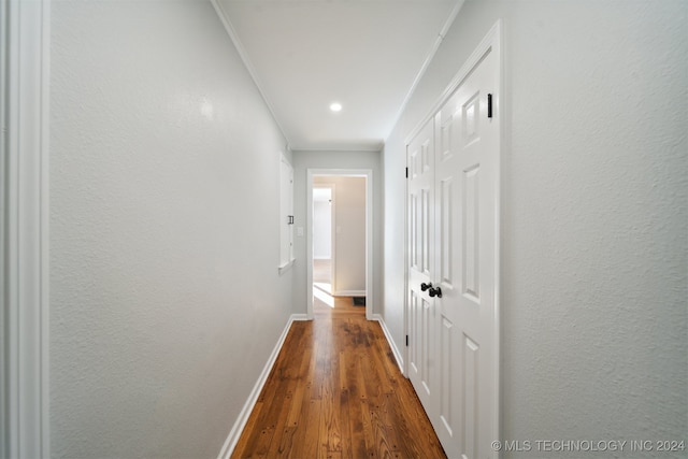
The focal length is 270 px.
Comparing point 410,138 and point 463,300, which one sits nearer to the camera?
point 463,300

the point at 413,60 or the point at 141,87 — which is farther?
the point at 413,60

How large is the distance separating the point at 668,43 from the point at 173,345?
5.08 feet

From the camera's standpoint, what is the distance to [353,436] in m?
1.62

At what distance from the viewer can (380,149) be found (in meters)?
3.68

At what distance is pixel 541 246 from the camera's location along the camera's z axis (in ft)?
2.60

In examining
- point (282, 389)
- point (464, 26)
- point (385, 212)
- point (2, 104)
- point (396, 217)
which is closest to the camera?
point (2, 104)

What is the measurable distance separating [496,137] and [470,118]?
0.26 meters

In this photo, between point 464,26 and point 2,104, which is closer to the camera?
point 2,104

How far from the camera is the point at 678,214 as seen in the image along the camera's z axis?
49cm

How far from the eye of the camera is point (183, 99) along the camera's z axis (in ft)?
3.40

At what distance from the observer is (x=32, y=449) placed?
524 millimetres

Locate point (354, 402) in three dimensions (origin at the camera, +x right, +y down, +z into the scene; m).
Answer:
(0.07, 1.26, 1.94)

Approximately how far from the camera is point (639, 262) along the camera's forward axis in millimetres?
548

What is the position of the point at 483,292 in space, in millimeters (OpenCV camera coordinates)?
(570, 260, 1093)

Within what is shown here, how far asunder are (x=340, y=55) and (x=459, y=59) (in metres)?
0.75

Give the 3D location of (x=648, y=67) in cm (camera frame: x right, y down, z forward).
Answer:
(60, -32, 53)

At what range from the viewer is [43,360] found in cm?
53

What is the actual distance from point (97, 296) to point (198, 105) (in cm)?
85

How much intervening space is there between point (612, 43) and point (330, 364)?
264cm

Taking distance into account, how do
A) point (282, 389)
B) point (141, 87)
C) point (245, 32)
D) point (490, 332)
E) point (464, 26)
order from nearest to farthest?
point (141, 87) < point (490, 332) < point (464, 26) < point (245, 32) < point (282, 389)

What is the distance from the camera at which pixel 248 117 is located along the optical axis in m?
1.85

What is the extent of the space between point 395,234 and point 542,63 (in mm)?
2059
